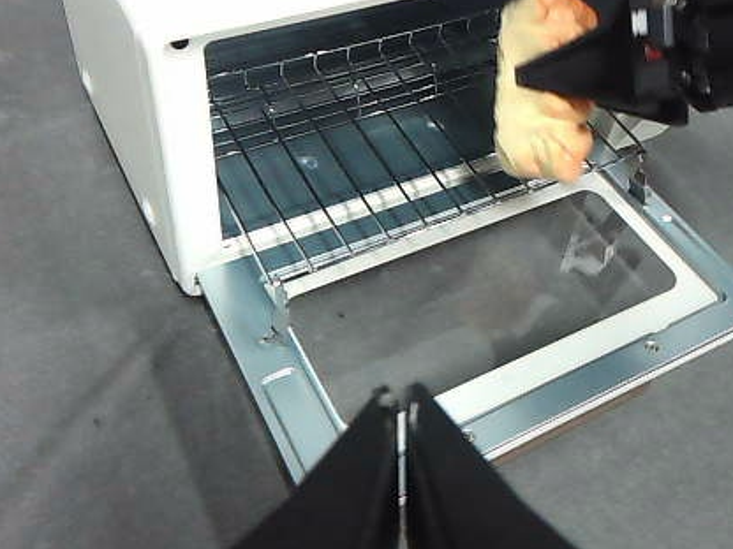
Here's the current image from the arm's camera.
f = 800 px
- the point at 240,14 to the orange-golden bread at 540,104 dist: 17.5 cm
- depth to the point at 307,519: 8.4 cm
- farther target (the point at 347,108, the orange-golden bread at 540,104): The point at 347,108
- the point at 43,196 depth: 51.7 cm
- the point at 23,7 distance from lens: 62.9 cm
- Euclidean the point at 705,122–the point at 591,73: 27.3 cm
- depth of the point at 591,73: 39.5 cm
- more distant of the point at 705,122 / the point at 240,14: The point at 705,122
